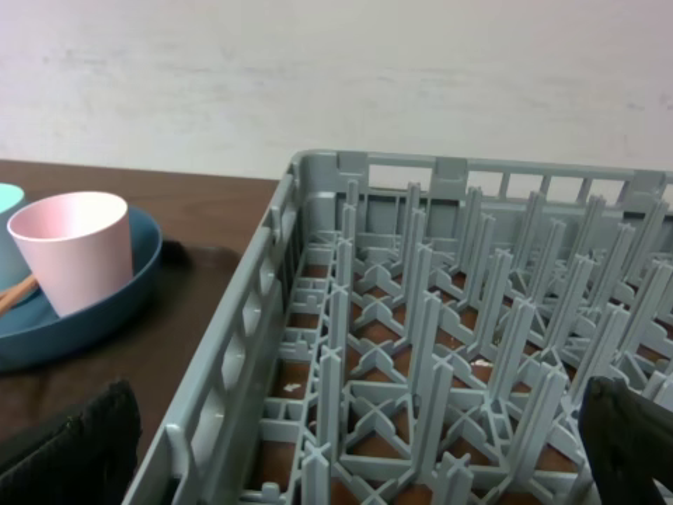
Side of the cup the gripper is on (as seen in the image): right
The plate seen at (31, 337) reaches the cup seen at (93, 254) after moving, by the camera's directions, 1 inch right, 2 inches up and 1 inch forward.
